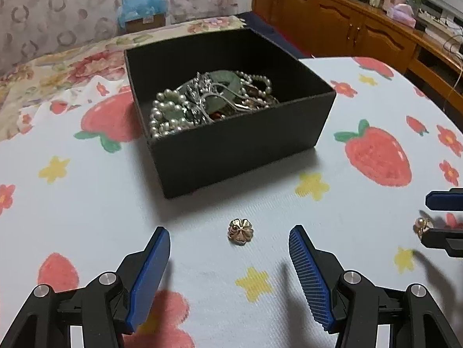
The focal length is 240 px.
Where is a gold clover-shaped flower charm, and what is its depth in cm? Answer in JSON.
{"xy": [240, 229], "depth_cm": 14.2}
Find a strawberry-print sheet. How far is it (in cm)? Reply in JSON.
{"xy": [53, 206], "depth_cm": 14.6}
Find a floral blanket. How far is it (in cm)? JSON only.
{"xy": [35, 82], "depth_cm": 74.6}
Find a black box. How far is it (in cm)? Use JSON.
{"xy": [194, 158], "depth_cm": 13.6}
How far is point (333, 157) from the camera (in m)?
0.19
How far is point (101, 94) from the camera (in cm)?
65.2
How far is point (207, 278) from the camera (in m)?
0.13
